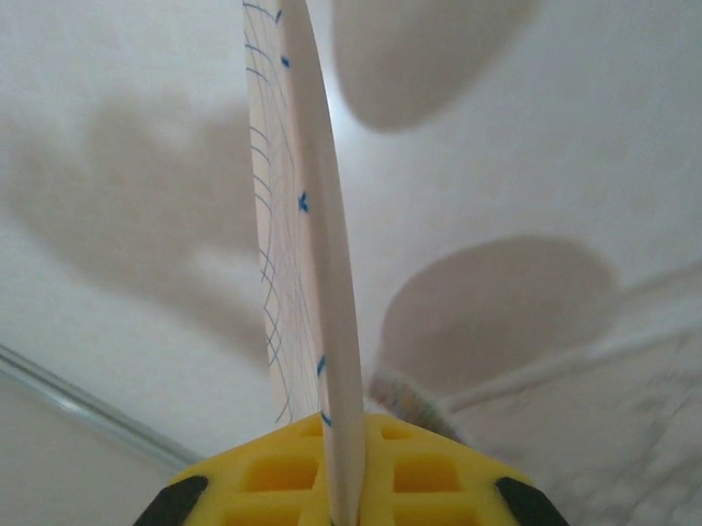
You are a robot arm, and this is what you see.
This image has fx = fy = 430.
Would you say the point at (658, 488) or the point at (461, 382) is farther from the camera? Answer in a sentence.
Ranking the point at (658, 488) and the point at (461, 382) by depth, the farther comes out as the point at (461, 382).
The point at (365, 251): less than 20 cm from camera? Answer yes or no.
No
From the camera's point of view, is the point at (201, 445) or the point at (49, 129) farther away? Answer in a sentence.
Between the point at (201, 445) and the point at (49, 129), the one that lies farther from the camera is the point at (201, 445).
Is the point at (700, 330) at a shallower depth than the point at (422, 143)? Answer yes or no.
No
The point at (365, 251) is how far from the point at (700, 330)? Answer in a sentence.
A straight line from the point at (700, 330) to the point at (365, 251) would be 37.8 cm long.
how far the point at (461, 382) from the point at (422, 143)
Answer in a sentence.
Going straight from the point at (461, 382) to the point at (422, 143) covers 36.1 cm.
